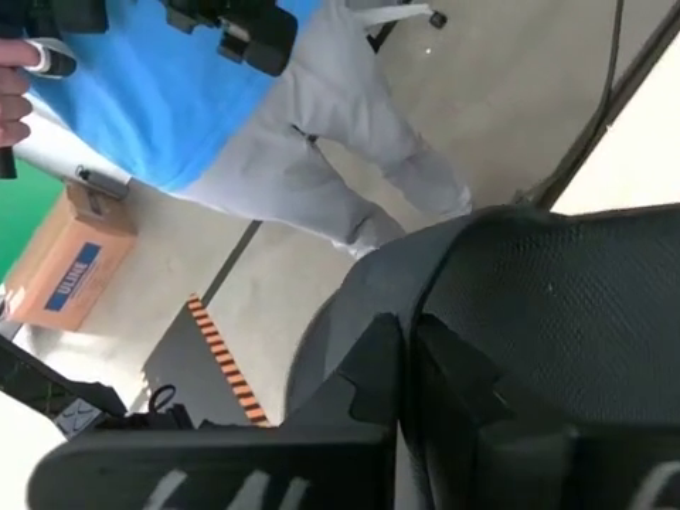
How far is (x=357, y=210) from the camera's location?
1033 millimetres

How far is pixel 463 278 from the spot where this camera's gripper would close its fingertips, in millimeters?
26

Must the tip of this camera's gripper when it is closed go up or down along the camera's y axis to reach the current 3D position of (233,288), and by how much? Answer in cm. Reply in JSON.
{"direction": "down", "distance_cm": 13.0}

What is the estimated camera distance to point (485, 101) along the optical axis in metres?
1.559

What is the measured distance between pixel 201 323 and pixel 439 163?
1438 millimetres

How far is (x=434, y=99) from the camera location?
1710 mm

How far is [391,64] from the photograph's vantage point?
1926 mm

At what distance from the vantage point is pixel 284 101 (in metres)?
0.683

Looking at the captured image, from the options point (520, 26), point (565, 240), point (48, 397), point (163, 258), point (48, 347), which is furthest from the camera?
point (48, 347)

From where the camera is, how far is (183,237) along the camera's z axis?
8.228 ft

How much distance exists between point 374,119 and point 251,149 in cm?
25.3

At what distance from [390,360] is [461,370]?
12 millimetres

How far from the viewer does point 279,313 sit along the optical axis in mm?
1837

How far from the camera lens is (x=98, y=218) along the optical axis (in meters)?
2.700

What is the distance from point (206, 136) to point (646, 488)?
2.122 ft

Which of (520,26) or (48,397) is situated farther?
(520,26)

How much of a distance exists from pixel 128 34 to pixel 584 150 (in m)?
0.500

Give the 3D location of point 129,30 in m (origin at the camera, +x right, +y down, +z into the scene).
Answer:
(-0.231, -0.248, 0.515)

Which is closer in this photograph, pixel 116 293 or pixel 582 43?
pixel 582 43

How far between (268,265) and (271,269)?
0.087ft

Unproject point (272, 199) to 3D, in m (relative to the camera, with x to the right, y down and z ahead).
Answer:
(-0.115, -0.097, 0.804)

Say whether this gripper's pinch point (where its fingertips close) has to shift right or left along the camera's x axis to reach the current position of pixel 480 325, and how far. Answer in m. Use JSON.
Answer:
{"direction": "right", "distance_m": 0.022}

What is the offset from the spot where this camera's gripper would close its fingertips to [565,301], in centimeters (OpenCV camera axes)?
(4.5, -0.6, 1.2)

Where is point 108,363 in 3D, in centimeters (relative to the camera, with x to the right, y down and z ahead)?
(-128.4, 60.3, 260.8)

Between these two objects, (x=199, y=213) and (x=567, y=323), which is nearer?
(x=567, y=323)

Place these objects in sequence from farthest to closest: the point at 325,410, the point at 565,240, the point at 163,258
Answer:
the point at 163,258 > the point at 565,240 > the point at 325,410

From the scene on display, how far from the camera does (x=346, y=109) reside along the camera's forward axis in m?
0.767
